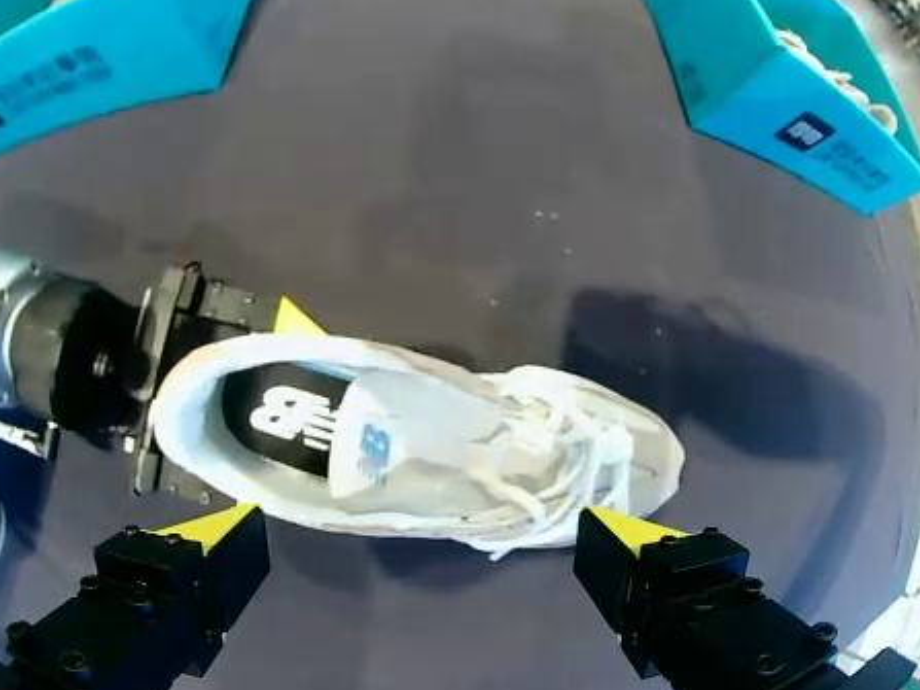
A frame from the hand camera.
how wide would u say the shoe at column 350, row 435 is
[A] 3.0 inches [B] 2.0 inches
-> A
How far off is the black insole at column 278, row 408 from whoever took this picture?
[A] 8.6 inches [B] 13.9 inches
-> A
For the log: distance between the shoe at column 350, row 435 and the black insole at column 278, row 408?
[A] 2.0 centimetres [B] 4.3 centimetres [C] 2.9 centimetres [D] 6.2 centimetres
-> D
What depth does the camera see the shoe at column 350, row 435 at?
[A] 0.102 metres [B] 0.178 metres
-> B
